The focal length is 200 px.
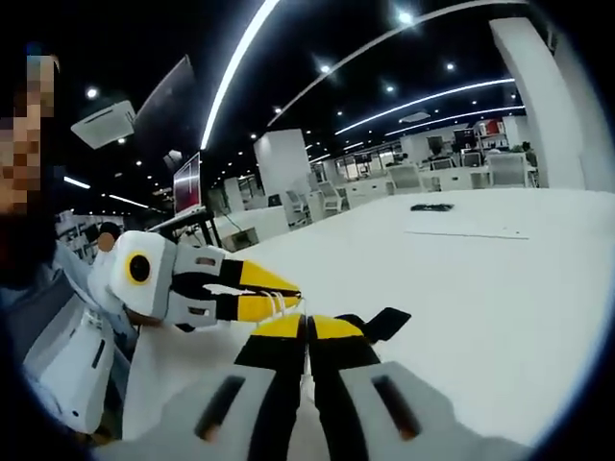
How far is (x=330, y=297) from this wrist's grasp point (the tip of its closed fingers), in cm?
14.6

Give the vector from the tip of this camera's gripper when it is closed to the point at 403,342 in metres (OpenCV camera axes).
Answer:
(0.076, 0.048, 0.021)

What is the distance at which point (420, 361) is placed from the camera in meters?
0.119

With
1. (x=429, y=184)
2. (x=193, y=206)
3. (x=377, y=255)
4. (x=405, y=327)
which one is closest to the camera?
(x=405, y=327)

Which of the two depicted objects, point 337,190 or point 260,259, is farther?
point 337,190

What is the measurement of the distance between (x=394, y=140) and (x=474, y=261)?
6009mm

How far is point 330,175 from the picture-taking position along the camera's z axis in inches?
232.36

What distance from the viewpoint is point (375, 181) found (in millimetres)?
2894

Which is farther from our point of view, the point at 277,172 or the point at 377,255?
the point at 277,172

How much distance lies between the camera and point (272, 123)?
4.578m

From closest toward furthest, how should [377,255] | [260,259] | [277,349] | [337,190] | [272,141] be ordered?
[277,349], [377,255], [260,259], [337,190], [272,141]

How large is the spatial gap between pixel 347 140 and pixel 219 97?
156.89 inches

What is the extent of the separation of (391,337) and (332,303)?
101 mm

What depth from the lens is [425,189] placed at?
7.371ft

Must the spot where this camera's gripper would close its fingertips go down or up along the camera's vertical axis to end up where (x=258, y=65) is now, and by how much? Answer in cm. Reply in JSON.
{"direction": "up", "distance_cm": 265.2}

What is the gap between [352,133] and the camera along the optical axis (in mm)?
5534

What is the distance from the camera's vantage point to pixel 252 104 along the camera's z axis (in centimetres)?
352.3

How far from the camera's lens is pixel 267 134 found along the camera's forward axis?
15.718 feet

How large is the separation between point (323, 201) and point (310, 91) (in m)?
2.365

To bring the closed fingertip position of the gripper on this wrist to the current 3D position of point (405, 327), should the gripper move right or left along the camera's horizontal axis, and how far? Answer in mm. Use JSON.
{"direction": "right", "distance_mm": 85}

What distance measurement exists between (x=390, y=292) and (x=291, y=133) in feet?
18.232

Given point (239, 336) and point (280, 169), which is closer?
point (239, 336)

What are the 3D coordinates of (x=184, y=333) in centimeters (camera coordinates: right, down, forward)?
(-16.9, 14.5, 21.4)

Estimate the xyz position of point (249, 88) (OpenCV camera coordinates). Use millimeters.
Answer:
(-1066, -2585, 2978)

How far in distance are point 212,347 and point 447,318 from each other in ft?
0.842

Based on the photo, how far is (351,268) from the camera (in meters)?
0.345

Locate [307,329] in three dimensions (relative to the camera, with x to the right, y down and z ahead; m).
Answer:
(0.000, 0.056, 0.102)
